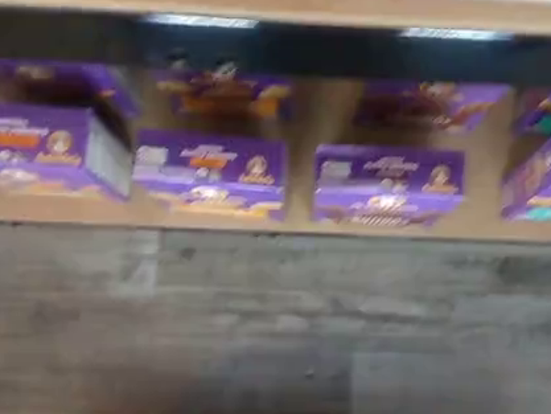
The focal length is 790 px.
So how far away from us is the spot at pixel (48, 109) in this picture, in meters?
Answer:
It's about 0.752 m away.
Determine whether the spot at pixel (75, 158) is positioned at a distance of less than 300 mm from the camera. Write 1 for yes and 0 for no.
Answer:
0
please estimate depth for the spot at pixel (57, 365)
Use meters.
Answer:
0.990 m.
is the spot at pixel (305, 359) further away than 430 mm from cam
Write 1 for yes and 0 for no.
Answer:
1
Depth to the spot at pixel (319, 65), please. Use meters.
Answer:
It's about 0.343 m away.
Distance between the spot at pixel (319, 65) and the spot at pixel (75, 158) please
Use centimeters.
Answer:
Roughly 45.0 cm in a straight line.
